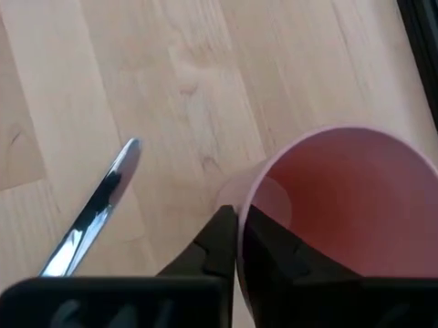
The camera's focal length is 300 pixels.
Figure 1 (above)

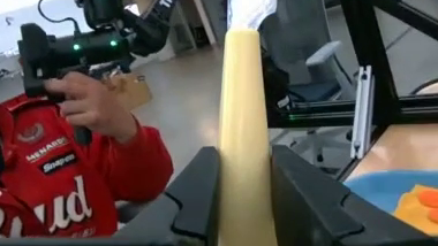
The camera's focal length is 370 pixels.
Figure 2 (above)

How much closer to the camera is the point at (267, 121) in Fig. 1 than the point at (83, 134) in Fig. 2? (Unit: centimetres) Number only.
29.8
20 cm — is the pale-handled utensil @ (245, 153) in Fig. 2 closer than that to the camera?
Yes
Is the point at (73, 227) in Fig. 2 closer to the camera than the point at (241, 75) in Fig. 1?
No
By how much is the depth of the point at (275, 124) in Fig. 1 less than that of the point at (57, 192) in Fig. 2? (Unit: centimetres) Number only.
40.7
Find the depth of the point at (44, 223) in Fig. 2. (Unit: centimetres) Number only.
60.8
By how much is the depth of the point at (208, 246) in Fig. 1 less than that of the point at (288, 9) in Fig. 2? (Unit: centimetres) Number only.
222.2
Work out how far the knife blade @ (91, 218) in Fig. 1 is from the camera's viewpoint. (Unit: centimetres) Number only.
17.7
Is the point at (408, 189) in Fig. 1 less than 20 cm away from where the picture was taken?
Yes
